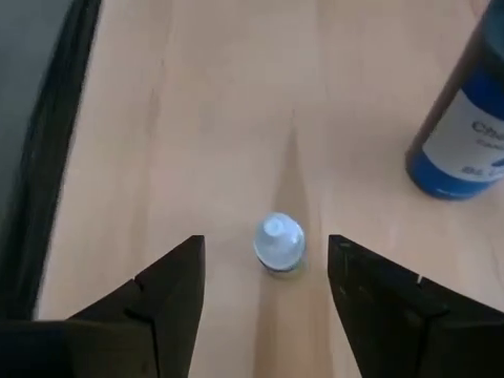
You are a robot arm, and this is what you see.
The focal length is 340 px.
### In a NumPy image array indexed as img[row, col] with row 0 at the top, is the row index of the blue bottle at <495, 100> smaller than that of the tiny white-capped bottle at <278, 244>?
yes

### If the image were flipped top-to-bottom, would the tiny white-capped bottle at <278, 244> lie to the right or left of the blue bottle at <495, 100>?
left

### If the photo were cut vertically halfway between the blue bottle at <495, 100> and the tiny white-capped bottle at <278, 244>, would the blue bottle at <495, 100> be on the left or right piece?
right

